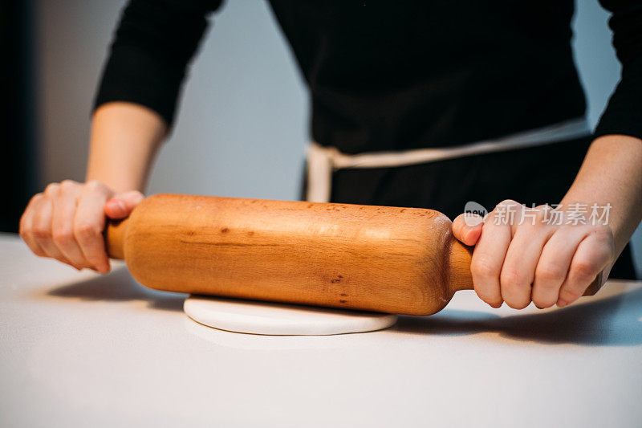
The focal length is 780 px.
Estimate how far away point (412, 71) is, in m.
0.706
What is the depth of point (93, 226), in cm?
57.0
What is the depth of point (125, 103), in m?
0.720
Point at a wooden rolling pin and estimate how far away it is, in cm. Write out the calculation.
Position in the image: (294, 250)
Endpoints: (109, 238), (599, 279)
Apparent span = √((599 - 109)² + (279 - 238)²) = 492 px
Physical span ≈ 32.2 cm
Depth = focal length × physical span / apparent span = 780 × 32.2 / 492 = 51.0 cm
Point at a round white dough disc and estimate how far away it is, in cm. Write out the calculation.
Position in the image: (281, 318)
Endpoints: (183, 308), (392, 324)
Apparent span = √((392 - 183)² + (324 - 308)²) = 210 px
Physical span ≈ 13.7 cm
Depth = focal length × physical span / apparent span = 780 × 13.7 / 210 = 50.9 cm
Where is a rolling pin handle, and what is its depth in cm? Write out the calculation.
Position in the image: (465, 275)
Endpoints: (449, 266), (602, 285)
Apparent span = √((602 - 449)² + (285 - 266)²) = 154 px
Physical span ≈ 9.7 cm
Depth = focal length × physical span / apparent span = 780 × 9.7 / 154 = 49.1 cm
